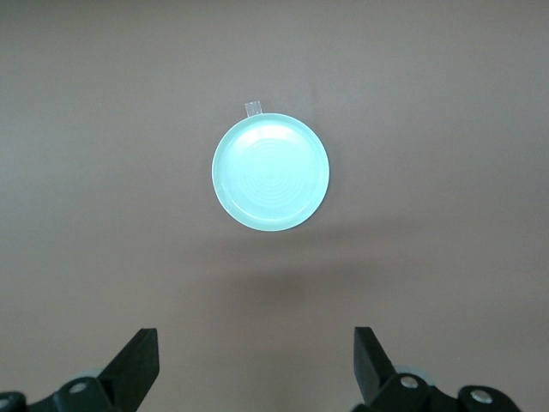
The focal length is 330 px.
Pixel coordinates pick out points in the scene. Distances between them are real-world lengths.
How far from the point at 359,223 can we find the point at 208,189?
0.828ft

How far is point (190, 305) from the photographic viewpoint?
22.76 inches

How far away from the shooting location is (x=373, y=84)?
50.0cm

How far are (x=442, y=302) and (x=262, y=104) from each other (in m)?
0.437

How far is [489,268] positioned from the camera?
0.535 meters

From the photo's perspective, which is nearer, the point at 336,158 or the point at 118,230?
the point at 336,158

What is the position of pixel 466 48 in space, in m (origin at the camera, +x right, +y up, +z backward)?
(0.277, 0.237, -0.483)

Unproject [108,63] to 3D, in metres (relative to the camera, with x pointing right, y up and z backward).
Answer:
(-0.265, 0.230, -0.517)

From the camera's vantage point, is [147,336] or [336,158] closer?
[147,336]

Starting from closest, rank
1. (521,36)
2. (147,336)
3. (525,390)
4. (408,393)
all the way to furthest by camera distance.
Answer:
(408,393)
(147,336)
(521,36)
(525,390)

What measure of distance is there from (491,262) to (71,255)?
0.707 meters

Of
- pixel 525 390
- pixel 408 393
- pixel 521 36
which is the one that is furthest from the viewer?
pixel 525 390

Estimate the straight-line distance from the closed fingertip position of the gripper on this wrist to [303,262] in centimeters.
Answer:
39.4

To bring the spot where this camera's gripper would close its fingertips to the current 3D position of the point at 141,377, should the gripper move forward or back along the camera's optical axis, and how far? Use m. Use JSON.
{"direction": "back", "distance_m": 0.033}

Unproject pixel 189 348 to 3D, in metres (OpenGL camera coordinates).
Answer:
(-0.157, -0.247, -0.592)

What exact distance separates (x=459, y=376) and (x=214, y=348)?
42.8cm

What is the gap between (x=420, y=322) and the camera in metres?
0.558

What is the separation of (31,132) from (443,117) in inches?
25.97

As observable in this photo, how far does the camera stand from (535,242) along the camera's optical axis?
0.524m

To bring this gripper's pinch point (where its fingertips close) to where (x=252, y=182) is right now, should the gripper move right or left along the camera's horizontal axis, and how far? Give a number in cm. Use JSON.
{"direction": "left", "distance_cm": 2.9}

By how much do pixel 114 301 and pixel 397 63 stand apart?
61.1 cm

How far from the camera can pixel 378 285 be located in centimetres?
55.2

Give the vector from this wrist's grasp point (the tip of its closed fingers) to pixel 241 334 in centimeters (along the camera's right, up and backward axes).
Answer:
(-5.2, -15.6, -41.7)

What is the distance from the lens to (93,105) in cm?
52.9

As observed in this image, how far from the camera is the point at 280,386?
0.594 metres

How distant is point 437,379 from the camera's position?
1.876 feet

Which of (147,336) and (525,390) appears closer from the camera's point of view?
(147,336)
